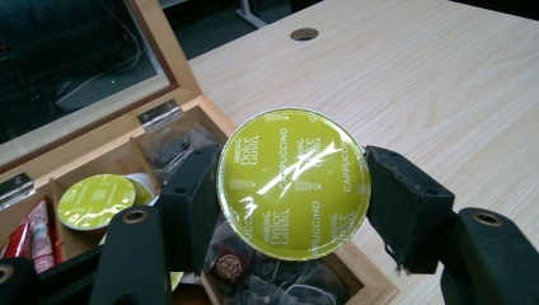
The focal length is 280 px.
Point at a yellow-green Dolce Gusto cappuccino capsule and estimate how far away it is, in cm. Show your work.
Location: (294, 182)
Edge pixels: (218, 184), (370, 184)
Apparent span = 370 − 218 = 152 px
Actual span ≈ 4.9 cm
Depth = focal length × actual span / apparent span = 280 × 4.9 / 152 = 9.0 cm
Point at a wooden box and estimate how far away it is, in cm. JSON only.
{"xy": [98, 149], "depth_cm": 24.4}
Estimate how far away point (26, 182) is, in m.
0.227
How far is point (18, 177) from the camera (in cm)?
22.5
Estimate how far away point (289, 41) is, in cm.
47.7
